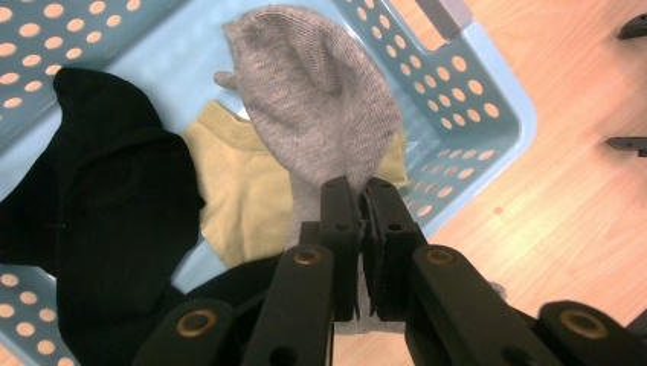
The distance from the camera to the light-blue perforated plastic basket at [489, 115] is 17.9 centimeters.
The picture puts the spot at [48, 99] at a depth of 20.7 centimeters.
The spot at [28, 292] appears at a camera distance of 20.1 centimeters.
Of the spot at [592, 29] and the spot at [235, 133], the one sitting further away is the spot at [592, 29].
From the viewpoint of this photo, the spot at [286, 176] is 22.4 centimeters away.
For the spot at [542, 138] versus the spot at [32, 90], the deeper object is the spot at [542, 138].
